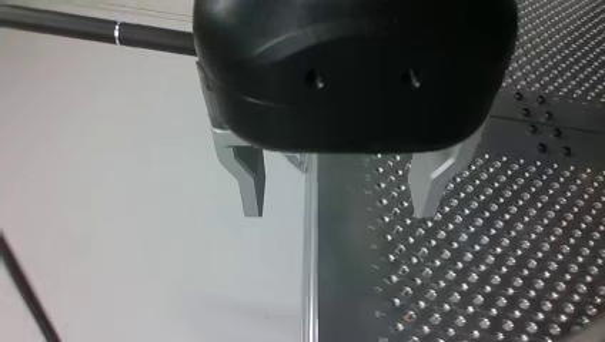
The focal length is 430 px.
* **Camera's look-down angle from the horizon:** 47 degrees
